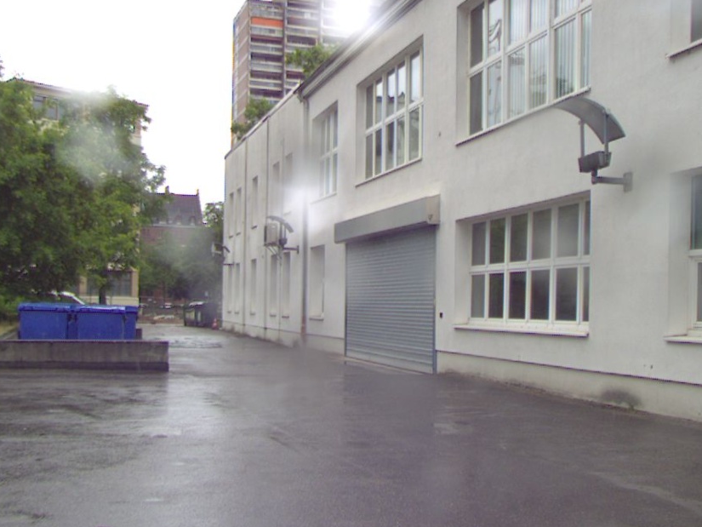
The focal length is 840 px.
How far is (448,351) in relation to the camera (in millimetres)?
17958

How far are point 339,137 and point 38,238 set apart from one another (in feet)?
34.5

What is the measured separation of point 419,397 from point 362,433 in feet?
12.0

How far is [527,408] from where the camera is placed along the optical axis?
38.9 feet

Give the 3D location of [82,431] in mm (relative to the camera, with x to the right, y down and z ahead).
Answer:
(-3103, 1855, 9471)

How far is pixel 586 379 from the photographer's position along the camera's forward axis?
13223mm

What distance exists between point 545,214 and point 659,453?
7.55m

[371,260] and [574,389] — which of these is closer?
[574,389]

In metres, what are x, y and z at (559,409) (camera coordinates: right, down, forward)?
(2.84, 1.93, 11.71)

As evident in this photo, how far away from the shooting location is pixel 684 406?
36.5 feet

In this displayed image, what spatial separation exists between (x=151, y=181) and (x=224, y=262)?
1801 centimetres

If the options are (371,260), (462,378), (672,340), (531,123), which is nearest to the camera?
(672,340)

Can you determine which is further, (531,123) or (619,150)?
(531,123)

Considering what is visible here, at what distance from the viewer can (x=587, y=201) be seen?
13918 millimetres

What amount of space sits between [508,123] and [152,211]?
43235mm

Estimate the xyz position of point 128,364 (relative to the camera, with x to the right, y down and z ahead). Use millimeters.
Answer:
(-4238, 1858, 15760)

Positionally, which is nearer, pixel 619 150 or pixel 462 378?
pixel 619 150

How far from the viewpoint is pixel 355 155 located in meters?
24.0

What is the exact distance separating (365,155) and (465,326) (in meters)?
8.23

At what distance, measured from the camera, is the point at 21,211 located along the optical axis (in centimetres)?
2295

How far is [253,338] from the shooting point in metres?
33.2

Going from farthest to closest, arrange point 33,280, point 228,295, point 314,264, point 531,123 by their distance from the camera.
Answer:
1. point 228,295
2. point 314,264
3. point 33,280
4. point 531,123

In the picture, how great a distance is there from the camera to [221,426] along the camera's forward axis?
1013cm
